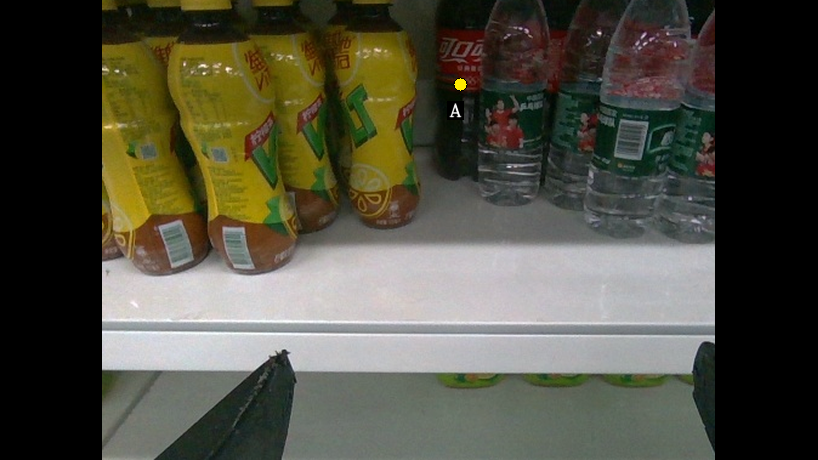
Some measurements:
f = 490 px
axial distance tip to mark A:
17.4 inches.
